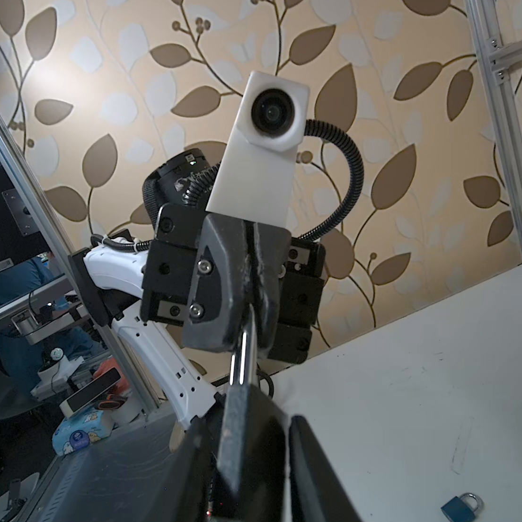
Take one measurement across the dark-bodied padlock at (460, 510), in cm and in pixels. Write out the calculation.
True size ≈ 4.5 cm
Opposite edges: (449, 520), (477, 496)
Apparent size = √((477 − 449)² + (520 − 496)²) = 37 px
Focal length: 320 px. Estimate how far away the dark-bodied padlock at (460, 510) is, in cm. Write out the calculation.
Distance from the camera = focal length × true size ÷ apparent size = 320 × 4.5 ÷ 37 = 38.9 cm
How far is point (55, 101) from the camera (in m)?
0.69
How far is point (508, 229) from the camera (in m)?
0.78
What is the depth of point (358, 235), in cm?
77.3
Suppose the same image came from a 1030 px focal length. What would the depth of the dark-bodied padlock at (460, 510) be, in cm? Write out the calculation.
Distance from the camera = focal length × true size ÷ apparent size = 1030 × 4.5 ÷ 37 = 125.3 cm
